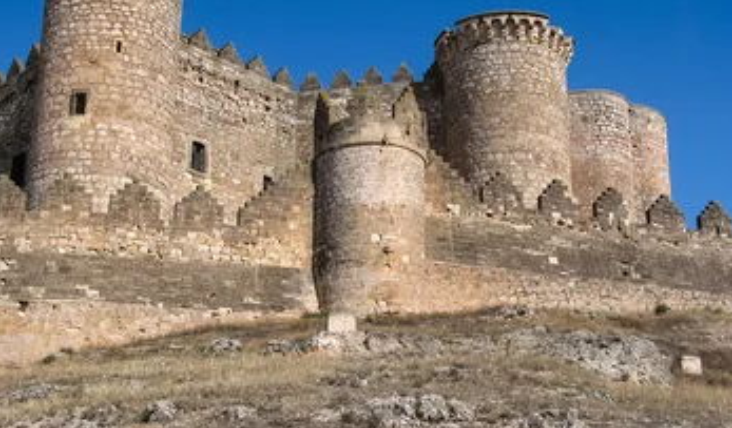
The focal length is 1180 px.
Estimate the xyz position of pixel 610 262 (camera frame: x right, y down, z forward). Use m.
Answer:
(6.05, 1.20, 29.32)

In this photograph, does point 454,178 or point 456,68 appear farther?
point 456,68

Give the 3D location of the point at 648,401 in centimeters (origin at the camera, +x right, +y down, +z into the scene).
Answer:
(423, 281, 1776)

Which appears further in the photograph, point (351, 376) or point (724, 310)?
point (724, 310)

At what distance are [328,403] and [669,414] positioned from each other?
480 cm

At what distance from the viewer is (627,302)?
28.8 metres

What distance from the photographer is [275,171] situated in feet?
108

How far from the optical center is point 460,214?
28.0 meters

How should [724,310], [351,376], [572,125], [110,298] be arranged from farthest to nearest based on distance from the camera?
[572,125], [724,310], [110,298], [351,376]

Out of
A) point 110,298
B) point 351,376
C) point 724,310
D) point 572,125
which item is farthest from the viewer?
point 572,125

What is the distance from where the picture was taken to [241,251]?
26247mm

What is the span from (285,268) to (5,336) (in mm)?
6169

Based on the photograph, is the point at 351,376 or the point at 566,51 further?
the point at 566,51

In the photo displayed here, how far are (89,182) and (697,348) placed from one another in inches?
538

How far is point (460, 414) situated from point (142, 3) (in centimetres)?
1590

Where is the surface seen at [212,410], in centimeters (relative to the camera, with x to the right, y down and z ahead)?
(-212, 270, 1629)

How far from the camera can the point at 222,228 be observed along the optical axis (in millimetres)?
26293

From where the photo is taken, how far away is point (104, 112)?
2686 cm

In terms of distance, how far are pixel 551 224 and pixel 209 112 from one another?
31.4 feet

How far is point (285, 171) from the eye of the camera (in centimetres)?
3299

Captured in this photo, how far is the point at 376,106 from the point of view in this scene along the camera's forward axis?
87.7 feet

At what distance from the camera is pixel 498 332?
77.8ft

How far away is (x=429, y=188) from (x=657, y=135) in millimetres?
13591
